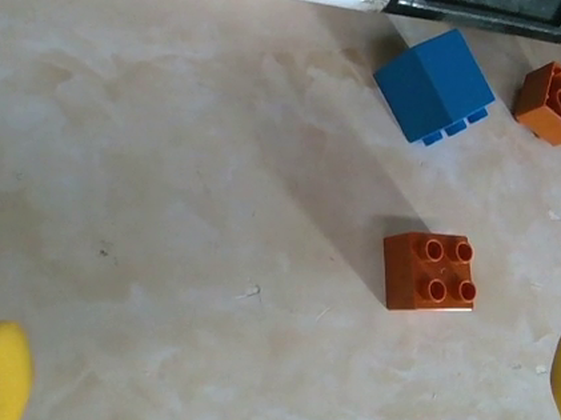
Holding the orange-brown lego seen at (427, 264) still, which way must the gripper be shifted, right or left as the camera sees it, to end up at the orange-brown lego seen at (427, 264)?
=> right
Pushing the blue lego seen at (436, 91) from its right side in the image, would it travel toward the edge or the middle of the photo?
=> the middle
